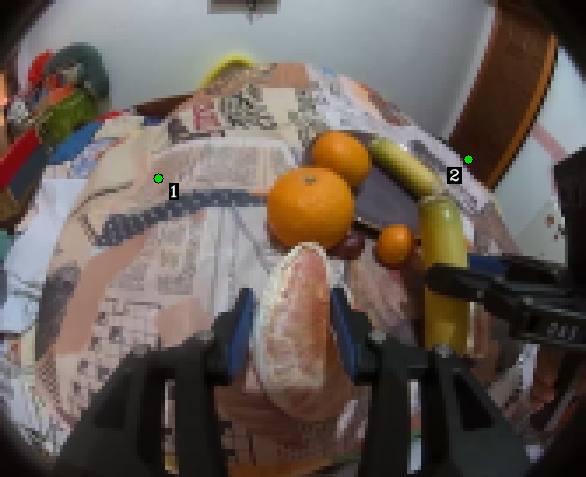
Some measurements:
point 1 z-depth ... 22.0 centimeters
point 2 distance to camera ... 162.0 centimeters
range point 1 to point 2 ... 244.2 centimeters
